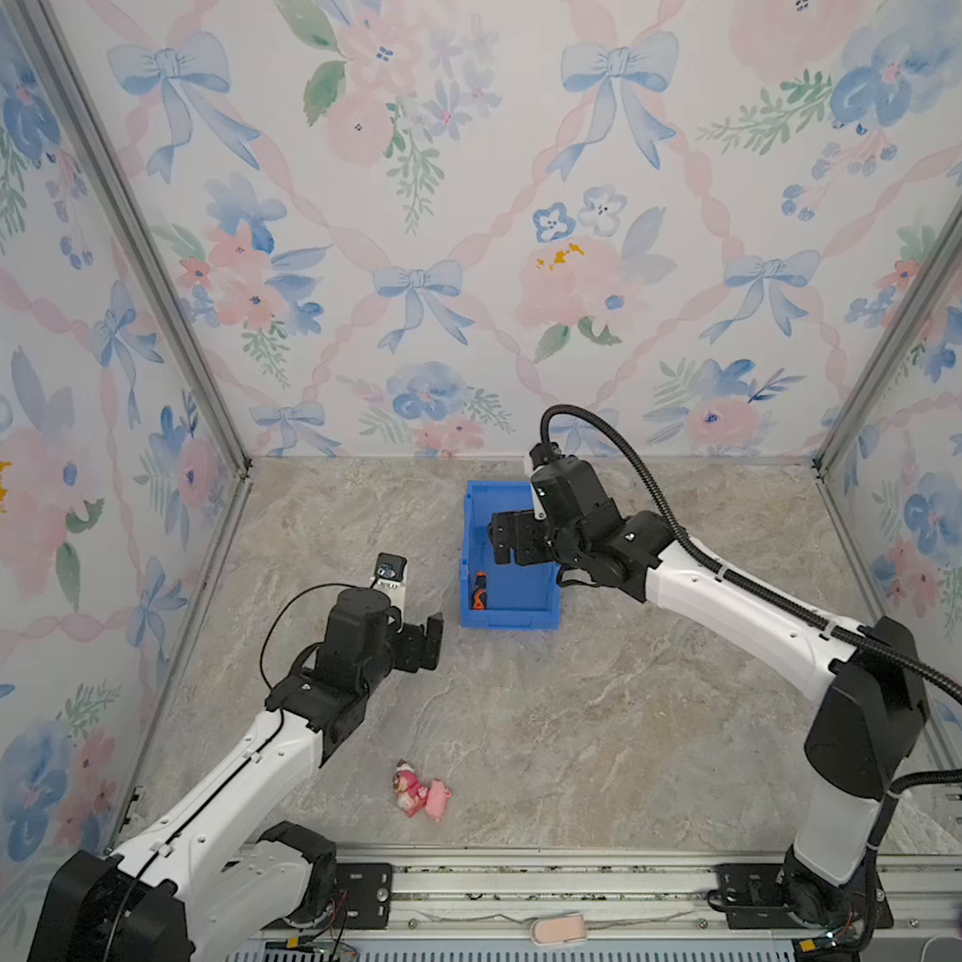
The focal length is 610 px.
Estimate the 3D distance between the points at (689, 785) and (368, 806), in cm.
43.9
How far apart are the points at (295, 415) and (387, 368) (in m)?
0.22
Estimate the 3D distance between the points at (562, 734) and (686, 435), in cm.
64.9
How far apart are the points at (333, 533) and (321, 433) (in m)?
0.23
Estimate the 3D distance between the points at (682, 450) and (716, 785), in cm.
65.4
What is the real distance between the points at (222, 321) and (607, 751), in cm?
91.8
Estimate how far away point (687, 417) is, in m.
1.18
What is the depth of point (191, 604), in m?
1.08
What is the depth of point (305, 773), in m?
0.55
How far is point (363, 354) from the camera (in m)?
1.08
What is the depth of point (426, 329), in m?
1.04
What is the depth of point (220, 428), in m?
1.17
